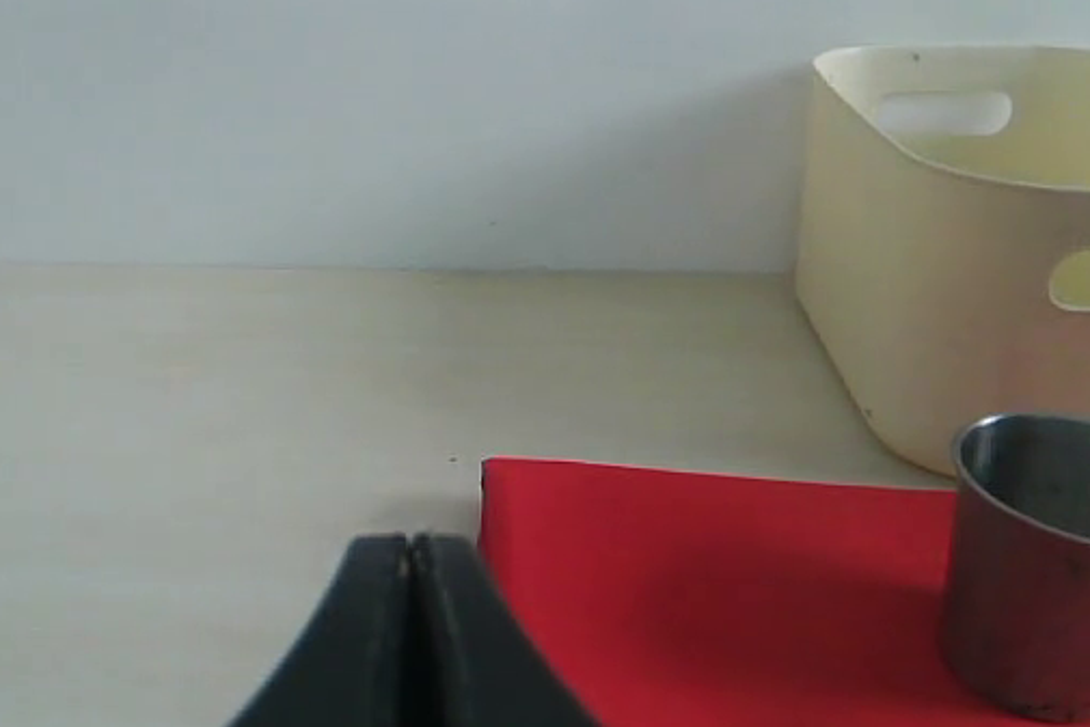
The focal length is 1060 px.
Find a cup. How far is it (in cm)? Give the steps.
Location: (1032, 564)
Edges: (1020, 415), (1020, 715)
Apparent size = 715 - 415 = 300 px
Real size ~ 10.2 cm
Depth = focal length * real size / apparent size = 1060 * 10.2 / 300 = 36.0 cm
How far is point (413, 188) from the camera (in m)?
0.68
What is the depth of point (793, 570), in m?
0.42
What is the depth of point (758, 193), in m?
0.66
